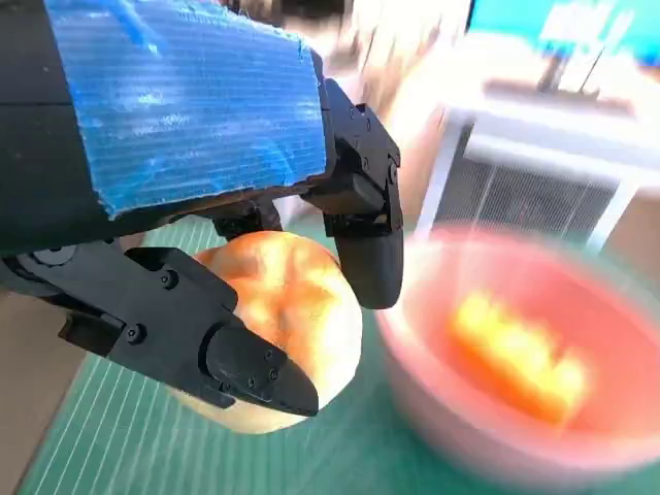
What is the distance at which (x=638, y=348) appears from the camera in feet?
0.880

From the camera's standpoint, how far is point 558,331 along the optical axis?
316mm

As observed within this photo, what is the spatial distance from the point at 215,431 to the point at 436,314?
18.9cm

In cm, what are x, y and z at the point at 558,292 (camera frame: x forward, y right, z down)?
(32.2, 18.4, 3.4)

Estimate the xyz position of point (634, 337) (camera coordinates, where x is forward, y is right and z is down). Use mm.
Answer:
(273, 208, 60)

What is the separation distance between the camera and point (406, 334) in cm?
24.6

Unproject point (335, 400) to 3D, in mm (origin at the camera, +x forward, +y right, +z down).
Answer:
(302, 5, 113)

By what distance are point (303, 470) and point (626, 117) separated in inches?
45.19

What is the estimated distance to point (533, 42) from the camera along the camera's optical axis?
983 millimetres

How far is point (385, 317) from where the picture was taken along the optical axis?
25.5cm

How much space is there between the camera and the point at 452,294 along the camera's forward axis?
1.101ft

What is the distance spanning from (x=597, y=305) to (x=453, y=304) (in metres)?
0.104

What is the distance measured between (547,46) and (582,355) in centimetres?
96.7

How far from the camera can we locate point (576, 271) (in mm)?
315

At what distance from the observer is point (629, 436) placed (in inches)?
8.99

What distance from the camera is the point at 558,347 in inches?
12.31
